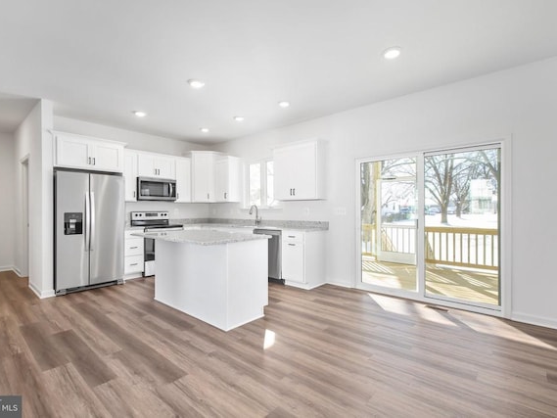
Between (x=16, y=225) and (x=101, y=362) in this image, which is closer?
(x=101, y=362)

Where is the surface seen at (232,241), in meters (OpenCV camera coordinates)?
(-0.46, 0.32, 2.87)

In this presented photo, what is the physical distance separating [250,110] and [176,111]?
113 centimetres

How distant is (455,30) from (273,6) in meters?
1.57

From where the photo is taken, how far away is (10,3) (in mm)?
2038

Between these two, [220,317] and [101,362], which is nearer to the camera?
[101,362]

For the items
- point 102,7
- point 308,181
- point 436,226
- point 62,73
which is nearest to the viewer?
point 102,7

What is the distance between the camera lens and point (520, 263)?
3231 mm

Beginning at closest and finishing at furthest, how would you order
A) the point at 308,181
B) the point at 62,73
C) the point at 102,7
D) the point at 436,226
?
the point at 102,7
the point at 62,73
the point at 436,226
the point at 308,181

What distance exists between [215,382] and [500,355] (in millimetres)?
2313

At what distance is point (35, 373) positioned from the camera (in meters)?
2.08

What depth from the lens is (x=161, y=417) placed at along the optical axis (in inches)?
66.0

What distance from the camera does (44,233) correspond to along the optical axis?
3886mm

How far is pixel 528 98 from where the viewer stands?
3.17 meters

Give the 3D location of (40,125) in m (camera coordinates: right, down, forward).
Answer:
(-3.30, -1.15, 3.91)

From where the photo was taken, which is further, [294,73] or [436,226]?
[436,226]

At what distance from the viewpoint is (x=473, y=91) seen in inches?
136

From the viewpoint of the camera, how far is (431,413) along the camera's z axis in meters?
1.77

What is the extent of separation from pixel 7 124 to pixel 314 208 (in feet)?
18.4

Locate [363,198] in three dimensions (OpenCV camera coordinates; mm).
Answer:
(1295, -162, 4501)

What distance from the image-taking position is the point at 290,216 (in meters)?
5.34

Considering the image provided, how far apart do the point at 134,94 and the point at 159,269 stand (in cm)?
233

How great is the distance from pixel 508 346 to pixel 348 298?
1.73 metres
